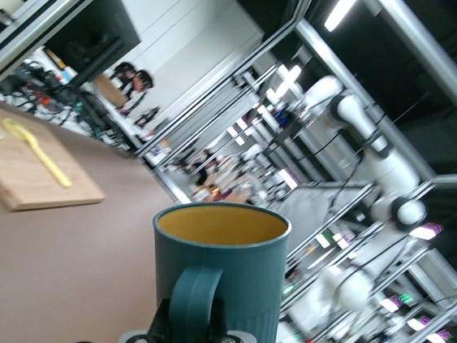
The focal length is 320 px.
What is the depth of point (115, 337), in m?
0.438
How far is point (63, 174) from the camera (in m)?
0.651
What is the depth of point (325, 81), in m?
1.086
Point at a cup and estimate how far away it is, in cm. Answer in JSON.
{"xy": [222, 251], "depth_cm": 14.7}
